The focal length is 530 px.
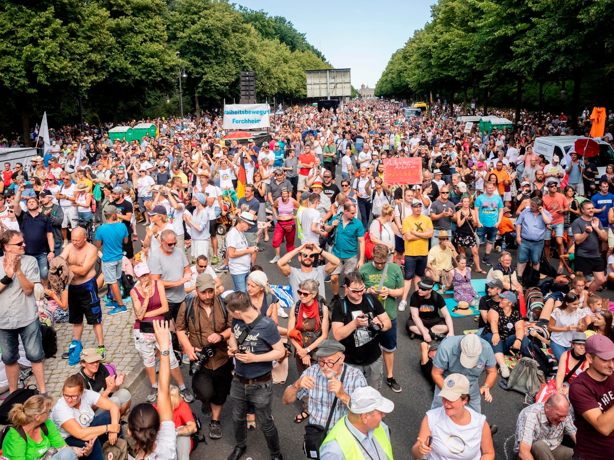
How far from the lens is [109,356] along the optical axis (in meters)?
7.31

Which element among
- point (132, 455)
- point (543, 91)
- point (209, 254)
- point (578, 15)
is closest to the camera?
point (132, 455)

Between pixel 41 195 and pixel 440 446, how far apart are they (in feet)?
28.2

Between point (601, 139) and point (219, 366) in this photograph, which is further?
point (601, 139)

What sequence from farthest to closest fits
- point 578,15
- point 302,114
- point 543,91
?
point 302,114, point 543,91, point 578,15

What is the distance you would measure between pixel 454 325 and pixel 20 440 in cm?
623

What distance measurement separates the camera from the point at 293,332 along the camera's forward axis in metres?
5.59

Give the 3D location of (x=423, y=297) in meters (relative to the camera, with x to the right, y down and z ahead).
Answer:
(1.59, 0.92, 7.18)

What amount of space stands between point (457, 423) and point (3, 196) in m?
9.41

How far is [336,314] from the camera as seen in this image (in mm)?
5280

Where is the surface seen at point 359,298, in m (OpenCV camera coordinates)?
(0.51, 0.67, 5.19)

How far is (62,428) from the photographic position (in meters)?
4.35

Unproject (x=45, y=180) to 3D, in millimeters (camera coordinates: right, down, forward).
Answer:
(-6810, -1291, 13974)

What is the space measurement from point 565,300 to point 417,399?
2.25 metres

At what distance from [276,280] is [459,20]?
1476 inches

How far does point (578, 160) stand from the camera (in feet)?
47.1

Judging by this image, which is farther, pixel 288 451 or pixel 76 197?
pixel 76 197

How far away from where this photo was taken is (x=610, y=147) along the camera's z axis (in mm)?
15975

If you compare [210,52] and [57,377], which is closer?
[57,377]

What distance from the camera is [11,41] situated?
26626 millimetres

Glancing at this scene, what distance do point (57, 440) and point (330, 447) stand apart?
2221 millimetres

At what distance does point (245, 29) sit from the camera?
64.1 meters

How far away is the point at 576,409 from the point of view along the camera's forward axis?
12.8 ft
